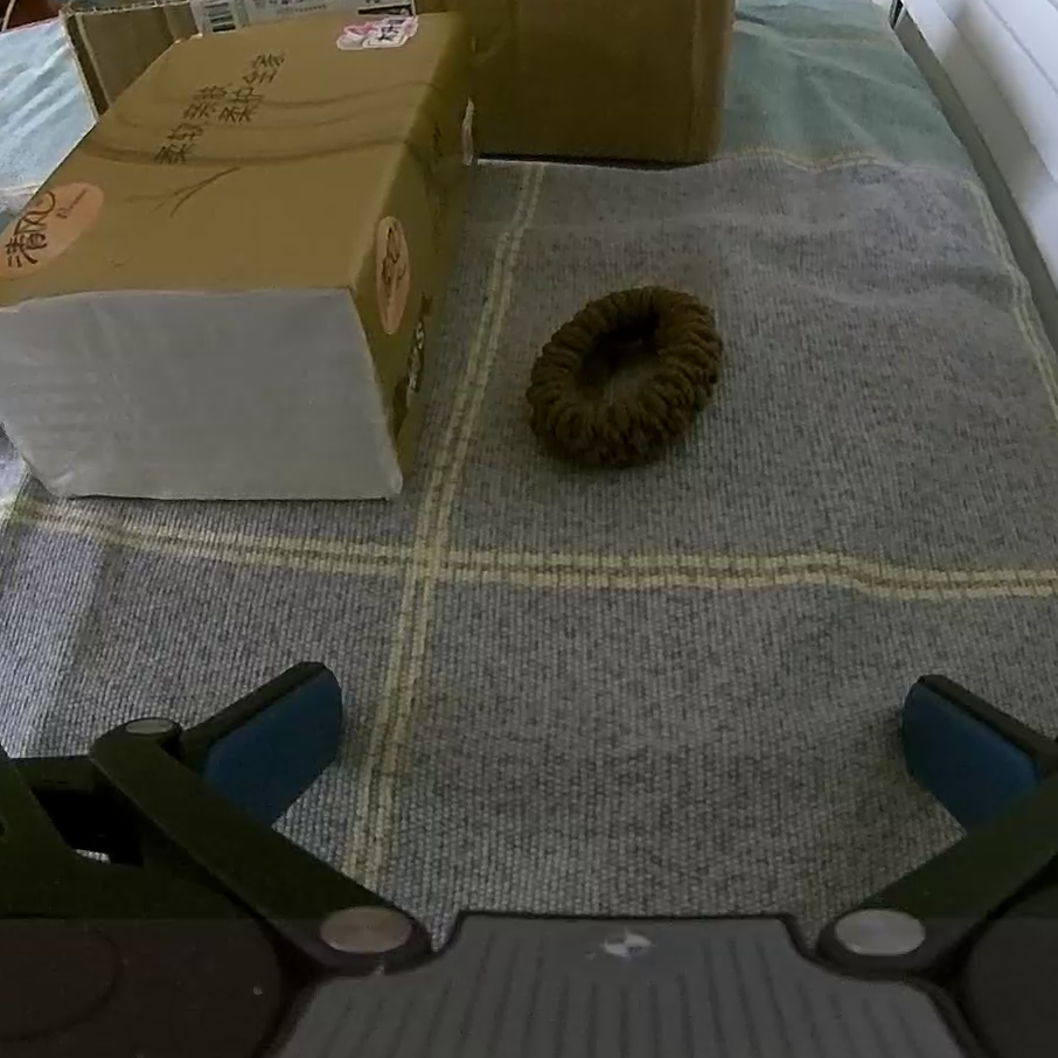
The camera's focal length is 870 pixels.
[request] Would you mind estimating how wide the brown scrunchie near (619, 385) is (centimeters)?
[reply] 4.7 cm
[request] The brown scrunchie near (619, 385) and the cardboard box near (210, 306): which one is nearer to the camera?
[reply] The cardboard box
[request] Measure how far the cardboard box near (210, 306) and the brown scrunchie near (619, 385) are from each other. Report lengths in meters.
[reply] 0.089 m
